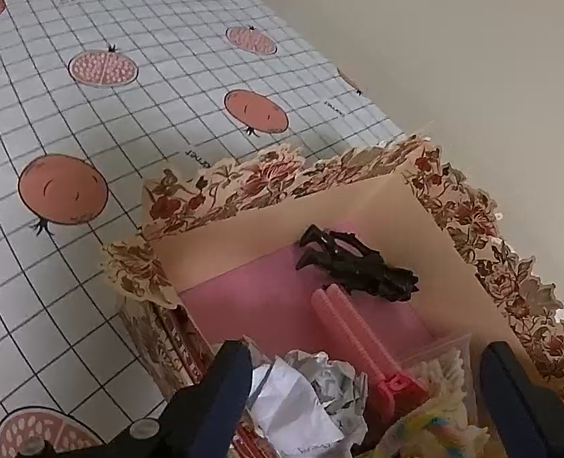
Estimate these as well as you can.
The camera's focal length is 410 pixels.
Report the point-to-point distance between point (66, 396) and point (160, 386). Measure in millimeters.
58

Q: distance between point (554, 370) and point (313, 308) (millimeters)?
196

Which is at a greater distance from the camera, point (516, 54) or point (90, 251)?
point (516, 54)

